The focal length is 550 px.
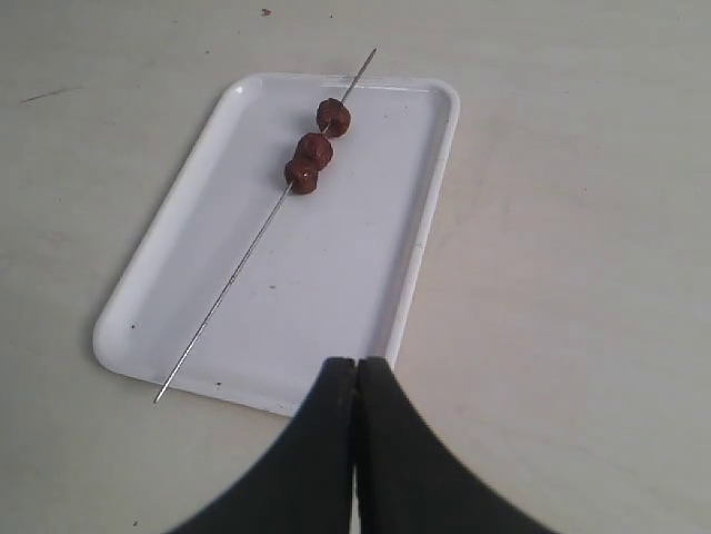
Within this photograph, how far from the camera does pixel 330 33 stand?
47.9 cm

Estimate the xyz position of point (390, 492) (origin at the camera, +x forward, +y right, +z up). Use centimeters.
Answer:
(6.9, 0.5, -3.1)

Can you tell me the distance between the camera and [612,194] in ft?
1.091

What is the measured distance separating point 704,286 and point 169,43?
47.5 cm

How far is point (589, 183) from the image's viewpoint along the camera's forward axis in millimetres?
340

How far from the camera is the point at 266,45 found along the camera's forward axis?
0.489 meters

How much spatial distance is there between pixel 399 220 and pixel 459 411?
4.92 inches

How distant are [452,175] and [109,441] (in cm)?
26.4

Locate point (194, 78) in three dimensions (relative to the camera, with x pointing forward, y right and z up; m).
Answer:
(0.483, -0.139, 0.147)

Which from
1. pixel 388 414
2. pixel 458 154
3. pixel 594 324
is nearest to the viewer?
pixel 388 414

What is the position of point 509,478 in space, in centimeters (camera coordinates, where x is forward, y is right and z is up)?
(26.3, 7.4, -11.1)

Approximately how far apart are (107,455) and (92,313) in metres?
0.098

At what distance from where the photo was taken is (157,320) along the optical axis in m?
0.352

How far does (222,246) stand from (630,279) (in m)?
0.251

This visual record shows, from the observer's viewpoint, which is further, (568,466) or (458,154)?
(458,154)

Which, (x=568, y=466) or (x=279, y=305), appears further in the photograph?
(x=279, y=305)

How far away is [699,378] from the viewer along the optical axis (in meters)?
0.269

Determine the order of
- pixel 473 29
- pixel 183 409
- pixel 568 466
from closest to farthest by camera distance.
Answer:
pixel 568 466 → pixel 183 409 → pixel 473 29

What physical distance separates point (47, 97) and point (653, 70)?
0.508 meters

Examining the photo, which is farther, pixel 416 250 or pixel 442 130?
pixel 442 130

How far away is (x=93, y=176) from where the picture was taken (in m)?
0.440

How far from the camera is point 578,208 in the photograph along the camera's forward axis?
332mm

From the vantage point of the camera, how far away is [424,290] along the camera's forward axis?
1.063ft
